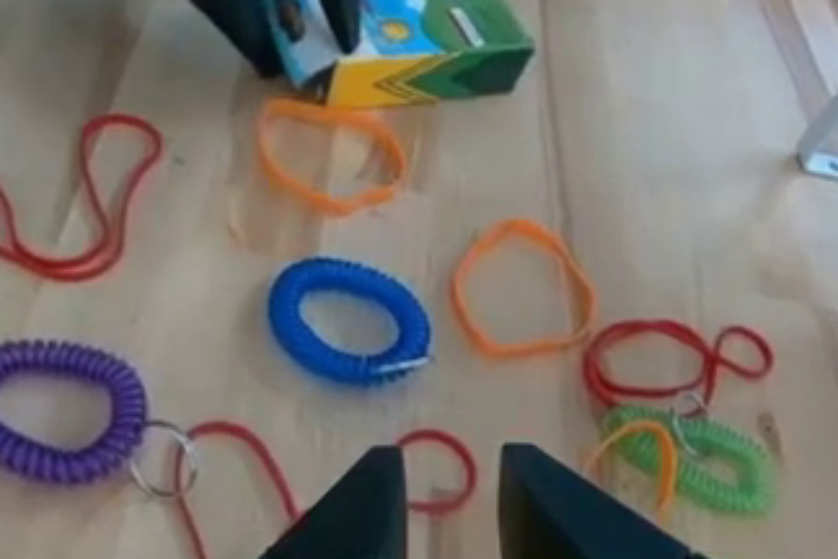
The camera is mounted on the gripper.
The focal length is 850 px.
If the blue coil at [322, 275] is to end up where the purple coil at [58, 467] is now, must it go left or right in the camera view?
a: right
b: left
b
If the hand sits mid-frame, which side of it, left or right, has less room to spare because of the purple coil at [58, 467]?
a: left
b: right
a
